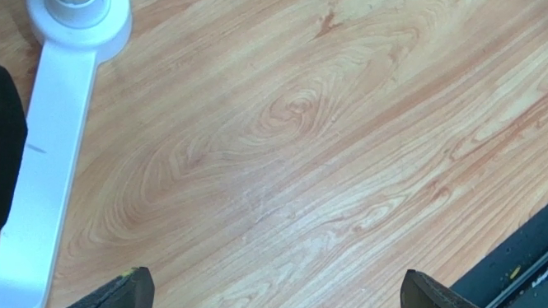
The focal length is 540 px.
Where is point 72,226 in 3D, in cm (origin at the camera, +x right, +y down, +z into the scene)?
(-12.0, 4.4, 31.6)

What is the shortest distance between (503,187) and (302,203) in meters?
0.160

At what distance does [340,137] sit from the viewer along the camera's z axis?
373mm

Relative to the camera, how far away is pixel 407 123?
38.9cm

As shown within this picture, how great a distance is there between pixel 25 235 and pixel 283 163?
0.534 ft

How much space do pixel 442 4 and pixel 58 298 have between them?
339 mm

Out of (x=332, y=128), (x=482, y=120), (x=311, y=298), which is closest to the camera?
(x=311, y=298)

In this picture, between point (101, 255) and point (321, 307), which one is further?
point (321, 307)

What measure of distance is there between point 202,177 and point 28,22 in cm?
14.0

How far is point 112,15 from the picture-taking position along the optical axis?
1.048 ft

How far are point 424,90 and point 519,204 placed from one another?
0.114m

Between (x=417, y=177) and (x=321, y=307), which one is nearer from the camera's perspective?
(x=321, y=307)

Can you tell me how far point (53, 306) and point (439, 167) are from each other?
275 mm

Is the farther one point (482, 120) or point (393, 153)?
point (482, 120)

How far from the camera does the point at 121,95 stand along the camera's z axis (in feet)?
1.113

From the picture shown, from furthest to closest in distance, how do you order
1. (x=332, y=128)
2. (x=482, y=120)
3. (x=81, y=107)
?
(x=482, y=120) > (x=332, y=128) > (x=81, y=107)

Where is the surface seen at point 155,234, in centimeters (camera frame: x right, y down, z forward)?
(-7.3, 5.0, 32.8)

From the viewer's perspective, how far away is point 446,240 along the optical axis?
38.0 cm

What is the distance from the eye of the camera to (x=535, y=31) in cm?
43.6

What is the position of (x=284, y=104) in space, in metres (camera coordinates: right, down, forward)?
(0.007, -0.032, 0.367)

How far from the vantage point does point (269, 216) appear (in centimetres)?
34.9

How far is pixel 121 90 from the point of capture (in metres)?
0.340

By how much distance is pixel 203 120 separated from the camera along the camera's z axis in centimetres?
35.0
